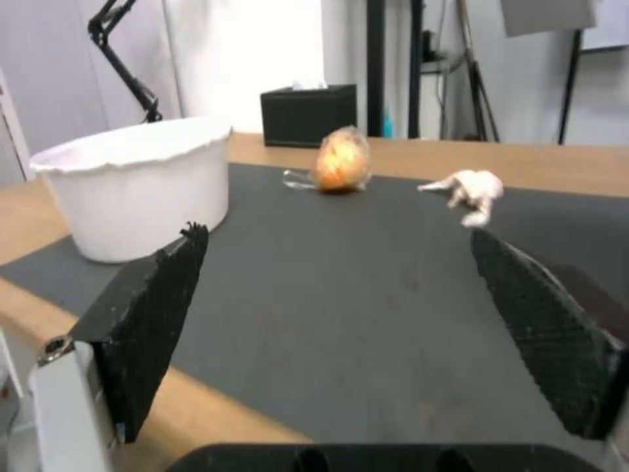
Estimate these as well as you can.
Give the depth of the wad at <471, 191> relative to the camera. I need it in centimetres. 41.2 centimetres.
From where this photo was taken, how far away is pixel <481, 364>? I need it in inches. 8.8 inches.
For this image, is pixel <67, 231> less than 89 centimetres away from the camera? Yes.
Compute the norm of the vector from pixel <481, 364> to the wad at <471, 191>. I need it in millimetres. 234 millimetres.
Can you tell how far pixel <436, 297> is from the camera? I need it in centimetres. 28.3 centimetres.
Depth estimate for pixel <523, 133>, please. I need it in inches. 99.7 inches.
